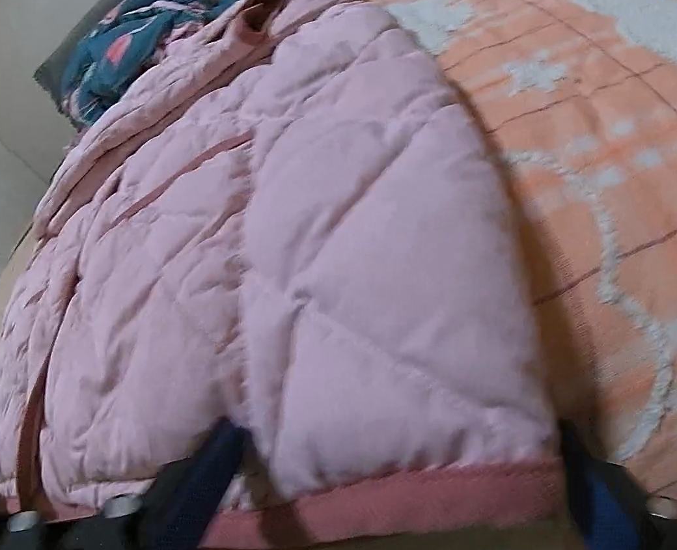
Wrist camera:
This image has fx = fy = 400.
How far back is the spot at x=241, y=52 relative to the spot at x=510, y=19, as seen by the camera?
around 110 millimeters
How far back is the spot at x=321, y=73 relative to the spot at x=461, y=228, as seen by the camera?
around 108 millimeters
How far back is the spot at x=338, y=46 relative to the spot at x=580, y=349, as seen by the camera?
around 120 millimeters
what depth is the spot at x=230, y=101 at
around 260 millimeters
